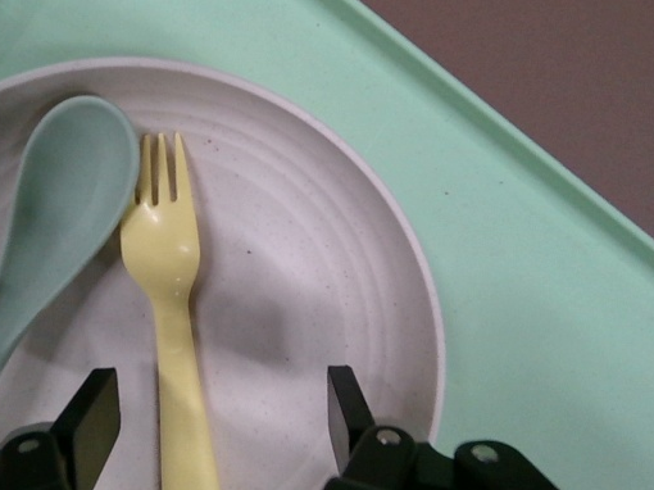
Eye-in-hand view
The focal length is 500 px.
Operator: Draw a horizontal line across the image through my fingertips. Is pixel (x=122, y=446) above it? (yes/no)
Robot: no
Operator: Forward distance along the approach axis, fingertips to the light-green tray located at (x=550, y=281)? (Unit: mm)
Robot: 25 mm
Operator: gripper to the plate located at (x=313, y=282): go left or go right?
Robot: right
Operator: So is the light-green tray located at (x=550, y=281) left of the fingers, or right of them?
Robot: right
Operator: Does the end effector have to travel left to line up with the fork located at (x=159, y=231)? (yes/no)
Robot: yes
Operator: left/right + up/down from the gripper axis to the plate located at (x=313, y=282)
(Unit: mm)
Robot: right: 32 mm, up: 30 mm
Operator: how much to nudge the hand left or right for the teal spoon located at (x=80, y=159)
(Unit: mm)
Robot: left: 44 mm
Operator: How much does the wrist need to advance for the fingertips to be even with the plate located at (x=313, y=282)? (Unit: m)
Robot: 0.021 m
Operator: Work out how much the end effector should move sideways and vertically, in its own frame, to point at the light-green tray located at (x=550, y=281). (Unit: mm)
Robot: right: 123 mm, up: 29 mm
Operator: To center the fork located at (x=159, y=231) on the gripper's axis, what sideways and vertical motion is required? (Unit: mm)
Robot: left: 21 mm, up: 52 mm
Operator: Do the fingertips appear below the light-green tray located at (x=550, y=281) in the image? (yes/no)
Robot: yes
